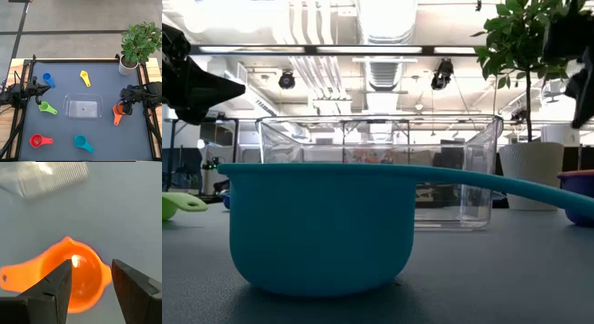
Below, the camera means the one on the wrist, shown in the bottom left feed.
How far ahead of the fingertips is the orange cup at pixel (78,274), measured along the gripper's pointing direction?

6.1 centimetres or so.

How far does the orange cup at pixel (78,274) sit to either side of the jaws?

1.5 centimetres to the left, approximately.

